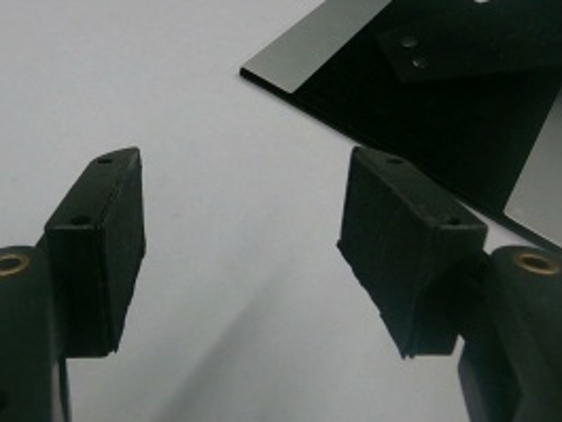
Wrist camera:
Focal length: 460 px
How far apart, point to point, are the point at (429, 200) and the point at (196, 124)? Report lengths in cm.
Roughly 13.9 centimeters.
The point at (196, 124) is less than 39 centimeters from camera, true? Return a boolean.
true
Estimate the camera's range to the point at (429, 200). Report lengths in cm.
Around 8.9 centimeters.
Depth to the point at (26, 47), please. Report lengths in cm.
Maybe 21.4 centimeters.
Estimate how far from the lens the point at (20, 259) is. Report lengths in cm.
It's 7.2 centimeters away.
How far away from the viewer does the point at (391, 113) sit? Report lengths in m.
0.233 meters.
